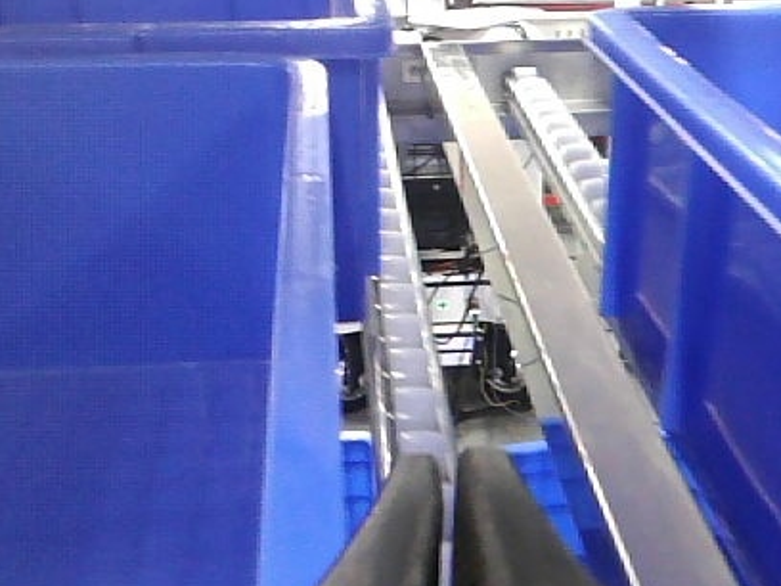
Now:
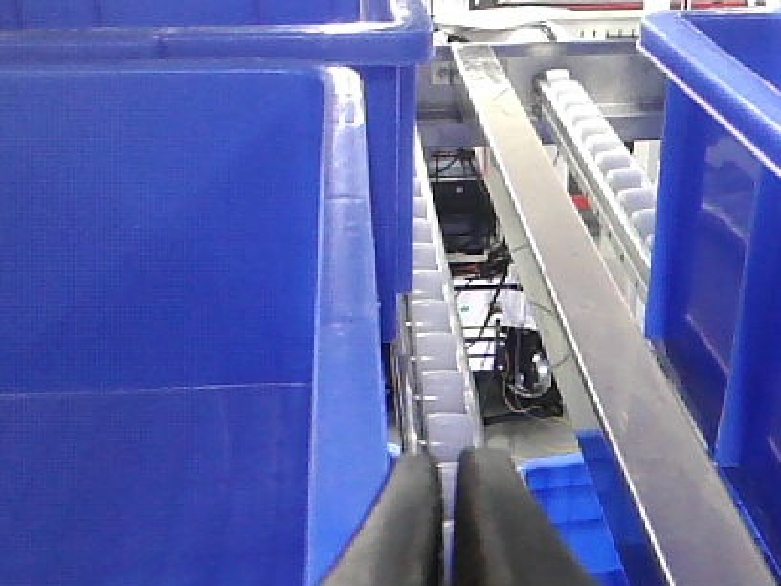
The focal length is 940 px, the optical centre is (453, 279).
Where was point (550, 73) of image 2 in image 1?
[518, 70]
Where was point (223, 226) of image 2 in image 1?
[198, 212]
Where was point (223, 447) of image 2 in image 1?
[200, 420]
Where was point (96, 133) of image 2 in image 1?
[78, 123]
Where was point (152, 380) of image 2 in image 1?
[132, 359]
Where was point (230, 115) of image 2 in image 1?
[205, 106]
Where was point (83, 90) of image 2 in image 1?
[65, 83]
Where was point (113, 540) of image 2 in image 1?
[97, 505]
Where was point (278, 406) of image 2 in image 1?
[253, 383]
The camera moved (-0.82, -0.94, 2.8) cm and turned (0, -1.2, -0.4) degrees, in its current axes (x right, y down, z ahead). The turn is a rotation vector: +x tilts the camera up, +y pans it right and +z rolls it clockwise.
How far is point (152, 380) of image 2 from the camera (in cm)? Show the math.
Match in image 1: (132, 359)
Lens distortion: small
Without the rotation = (132, 359) rotated by (0, 1.2, 0.4) degrees = (153, 356)
Parallax in y = 356 - 380 = -24 px
Pixels from centre = 356 - 279 = 77 px
Depth = (focal length · move down - pixels from centre · move ahead) / parallax = (940 · (-0.94) - 77 · 2.8) / (-24) = (-883.6 - 215.6) / (-24) = -1099.2 / (-24) = 45.8 cm
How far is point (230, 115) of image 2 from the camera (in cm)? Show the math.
Match in image 1: (205, 106)
Lens distortion: small
Without the rotation = (205, 106) rotated by (0, 1.2, 0.4) degrees = (227, 105)
Parallax in y = 105 - 115 = -10 px
Pixels from centre = 105 - 279 = -174 px
Depth = (focal length · move down - pixels from centre · move ahead) / parallax = (940 · (-0.94) - (-174) · 2.8) / (-10) = (-883.6 - (-487.2)) / (-10) = -396.4 / (-10) = 39.6 cm
